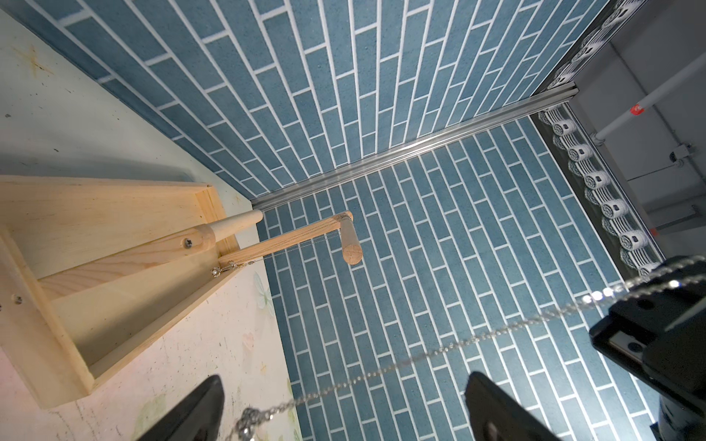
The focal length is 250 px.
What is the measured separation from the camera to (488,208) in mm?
657

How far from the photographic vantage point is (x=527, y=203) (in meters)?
0.65

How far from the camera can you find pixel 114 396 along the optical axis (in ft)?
0.73

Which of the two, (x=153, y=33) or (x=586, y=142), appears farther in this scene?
(x=586, y=142)

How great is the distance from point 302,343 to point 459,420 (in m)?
0.41

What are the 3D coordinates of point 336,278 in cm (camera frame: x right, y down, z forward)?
(-2.4, 10.8, 67.6)

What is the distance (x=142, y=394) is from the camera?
245mm

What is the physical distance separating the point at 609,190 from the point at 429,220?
444mm

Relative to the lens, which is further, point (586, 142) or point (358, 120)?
point (586, 142)

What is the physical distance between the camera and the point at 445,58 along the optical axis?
467 millimetres

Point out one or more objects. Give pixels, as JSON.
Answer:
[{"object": "necklace", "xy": [439, 349]}]

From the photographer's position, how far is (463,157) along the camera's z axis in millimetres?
691

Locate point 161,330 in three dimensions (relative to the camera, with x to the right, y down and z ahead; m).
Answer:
(-0.187, 0.090, 0.251)

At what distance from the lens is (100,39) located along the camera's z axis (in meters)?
0.29

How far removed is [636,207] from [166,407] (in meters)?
0.99

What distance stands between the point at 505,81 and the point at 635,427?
2.519ft

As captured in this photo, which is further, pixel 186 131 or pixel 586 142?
pixel 586 142

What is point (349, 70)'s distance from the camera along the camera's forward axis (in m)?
0.43
